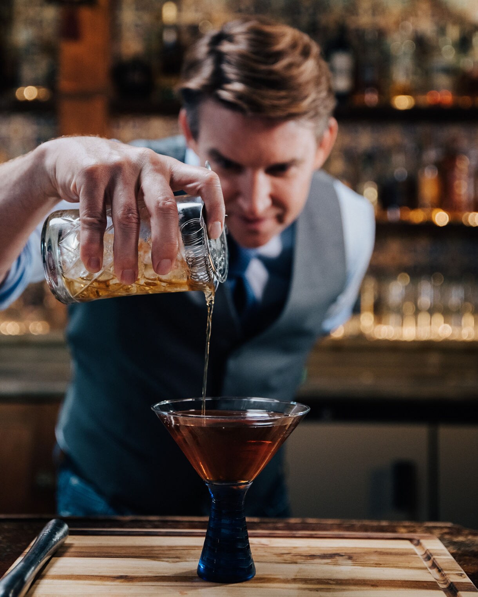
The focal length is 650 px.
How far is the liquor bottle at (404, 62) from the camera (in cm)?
283.6
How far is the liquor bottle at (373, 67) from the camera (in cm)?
286.9
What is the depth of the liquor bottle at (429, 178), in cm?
278.9
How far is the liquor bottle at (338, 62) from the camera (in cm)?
273.0
